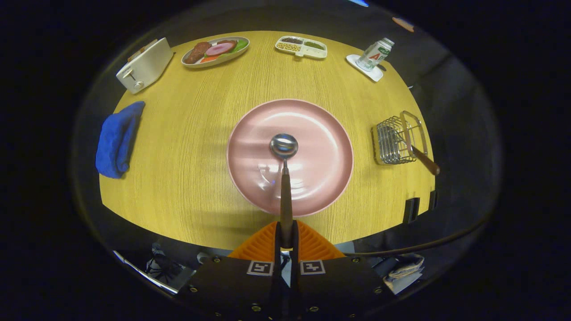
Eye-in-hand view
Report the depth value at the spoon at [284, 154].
Roughly 21.9 cm.
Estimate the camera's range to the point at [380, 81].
34.8 cm.
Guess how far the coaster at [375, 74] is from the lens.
It's 34.2 cm away.
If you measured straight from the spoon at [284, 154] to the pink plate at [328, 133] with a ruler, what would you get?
Around 9.4 cm, point to point.
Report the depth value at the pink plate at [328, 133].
Maybe 24.9 cm.
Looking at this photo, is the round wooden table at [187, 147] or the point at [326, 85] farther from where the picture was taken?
The point at [326, 85] is further away.
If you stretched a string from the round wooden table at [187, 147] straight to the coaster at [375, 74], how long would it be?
Best guess: 60.9 cm.
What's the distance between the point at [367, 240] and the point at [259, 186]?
~156.2 cm
